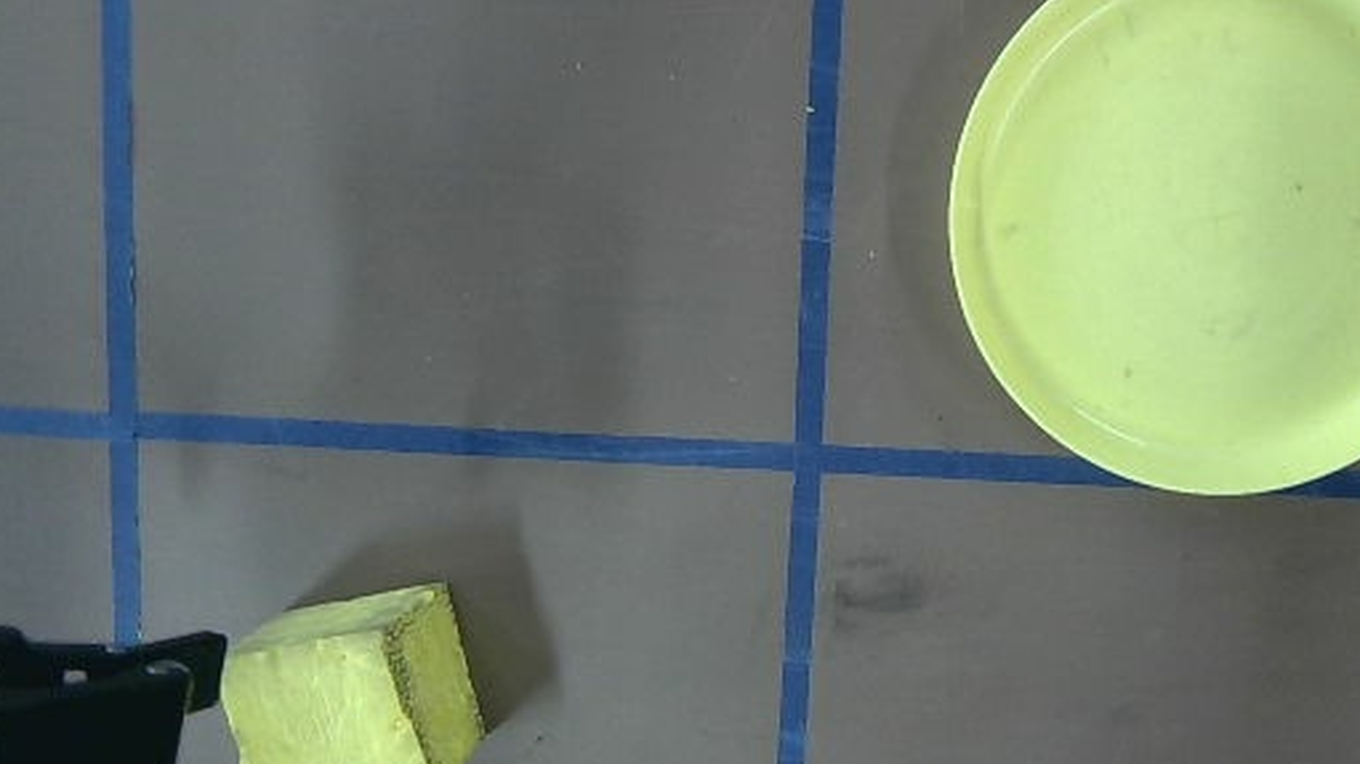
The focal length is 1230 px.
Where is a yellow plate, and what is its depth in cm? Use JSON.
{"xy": [1233, 222], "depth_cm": 41.8}
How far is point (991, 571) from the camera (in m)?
0.439
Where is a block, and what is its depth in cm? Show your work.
Position in the image: (352, 712)
Edge pixels: (233, 730), (471, 685)
Span in the image = sqrt((471 - 233)**2 + (730 - 685)**2) = 242 px
Actual span ~ 7.9 cm
Distance = focal length * actual span / span in the image = 1230 * 7.9 / 242 = 40.2 cm
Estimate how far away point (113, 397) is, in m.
0.436
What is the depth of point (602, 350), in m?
0.431
